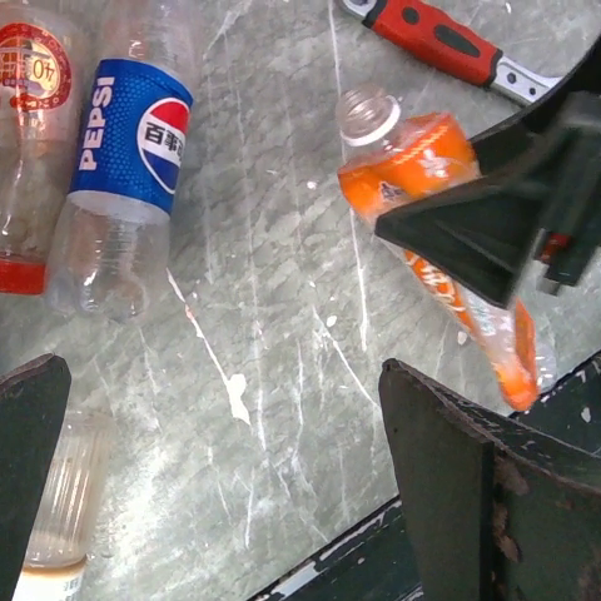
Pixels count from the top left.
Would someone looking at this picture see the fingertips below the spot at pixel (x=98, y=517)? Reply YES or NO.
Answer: NO.
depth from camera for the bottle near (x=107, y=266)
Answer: 11.2 inches.
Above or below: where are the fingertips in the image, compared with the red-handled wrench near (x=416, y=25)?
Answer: Below.
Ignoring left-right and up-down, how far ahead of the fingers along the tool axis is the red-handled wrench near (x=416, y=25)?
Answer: 12.5 inches.
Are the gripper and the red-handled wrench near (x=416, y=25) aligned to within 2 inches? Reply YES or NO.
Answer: NO.
